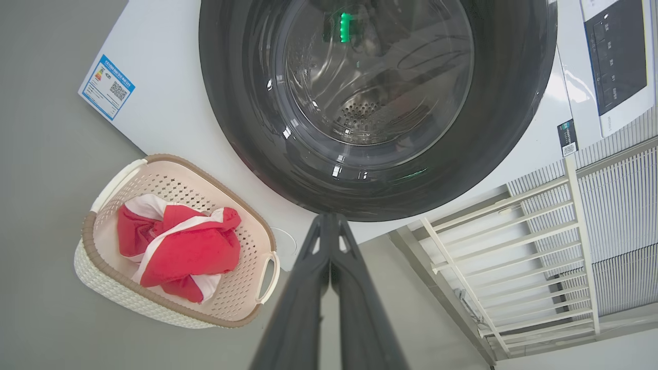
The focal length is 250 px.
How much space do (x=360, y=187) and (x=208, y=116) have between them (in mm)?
304

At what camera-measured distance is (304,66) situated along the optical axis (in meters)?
0.42

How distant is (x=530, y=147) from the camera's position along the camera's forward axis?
41.1cm

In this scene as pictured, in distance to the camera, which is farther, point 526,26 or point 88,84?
point 88,84

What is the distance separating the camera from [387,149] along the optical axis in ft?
1.51

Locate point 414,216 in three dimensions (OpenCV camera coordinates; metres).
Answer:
(0.170, 0.074, 0.493)

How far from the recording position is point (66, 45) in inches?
19.40

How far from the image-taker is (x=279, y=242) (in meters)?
0.61

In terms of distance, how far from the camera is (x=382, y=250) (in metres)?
1.44

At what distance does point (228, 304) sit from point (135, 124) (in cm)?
39.1

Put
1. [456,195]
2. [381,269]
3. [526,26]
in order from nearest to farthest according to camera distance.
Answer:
[526,26], [456,195], [381,269]

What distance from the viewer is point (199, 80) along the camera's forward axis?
1.358 ft

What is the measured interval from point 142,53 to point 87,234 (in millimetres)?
304

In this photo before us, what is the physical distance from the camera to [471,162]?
0.39 meters

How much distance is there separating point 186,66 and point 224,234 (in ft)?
0.96

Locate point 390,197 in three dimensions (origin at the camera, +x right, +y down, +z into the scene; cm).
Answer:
(11.3, 3.4, 45.1)

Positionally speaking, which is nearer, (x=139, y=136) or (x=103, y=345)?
(x=103, y=345)

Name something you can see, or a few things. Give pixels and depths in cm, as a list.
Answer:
- clothes [189,252]: 37.6 cm
- basket [97,277]: 28.5 cm
- door [514,103]: 33.8 cm
